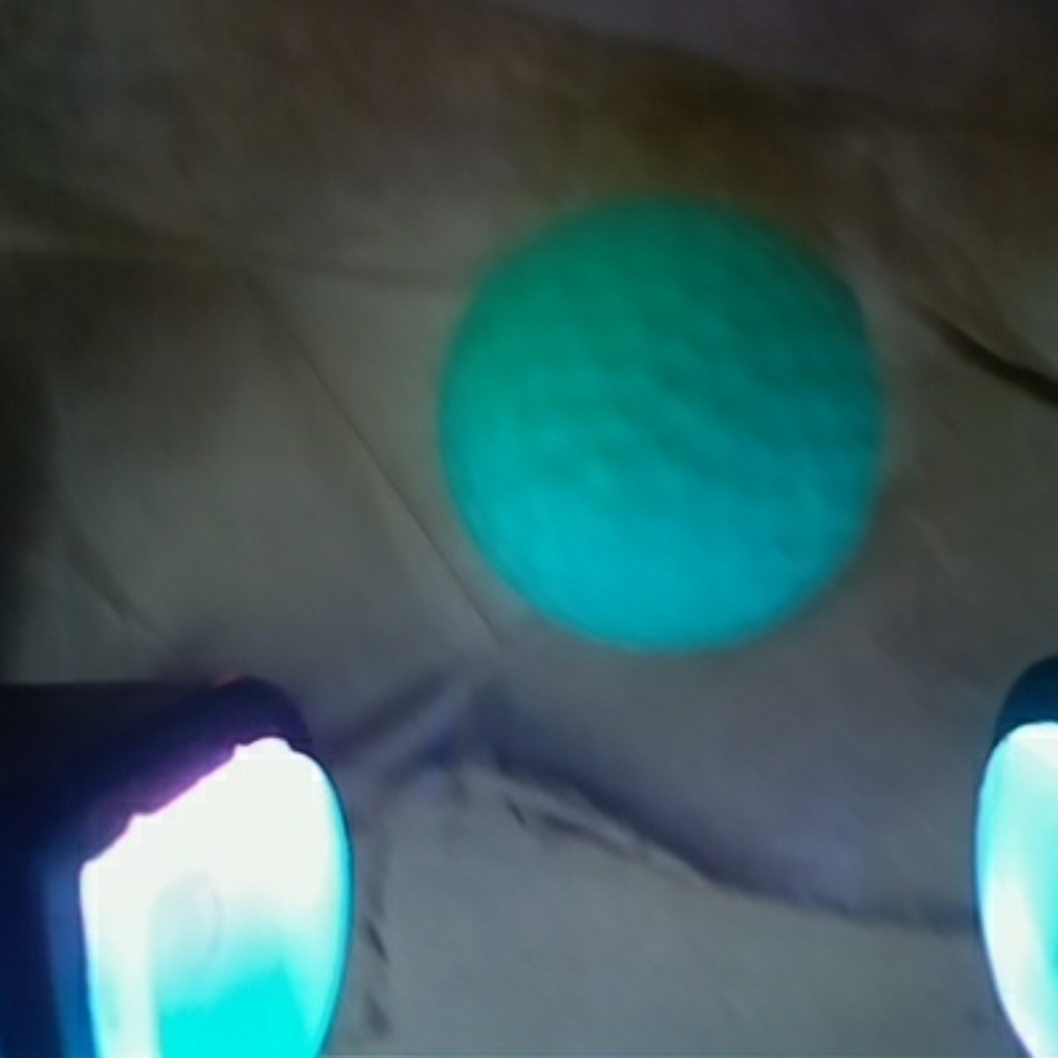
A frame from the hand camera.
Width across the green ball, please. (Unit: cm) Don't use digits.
four centimetres

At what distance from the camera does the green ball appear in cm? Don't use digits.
six centimetres

